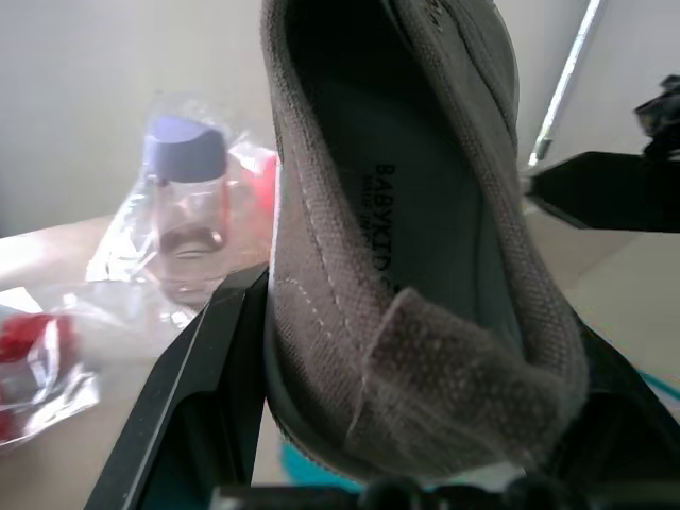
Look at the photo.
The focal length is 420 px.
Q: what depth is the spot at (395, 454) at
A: 6.2 cm
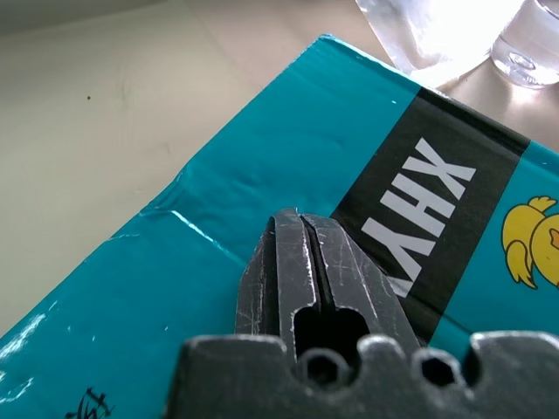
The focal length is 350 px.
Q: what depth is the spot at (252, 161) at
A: 12.4 cm
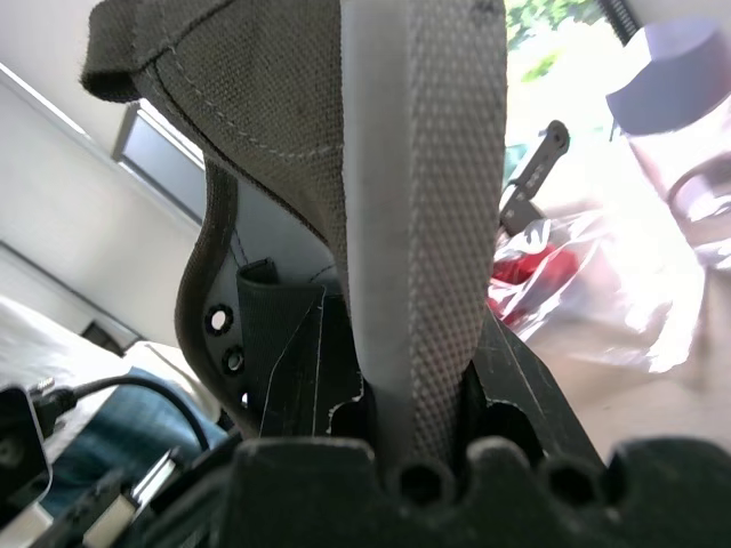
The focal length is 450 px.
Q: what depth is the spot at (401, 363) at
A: 6.5 cm
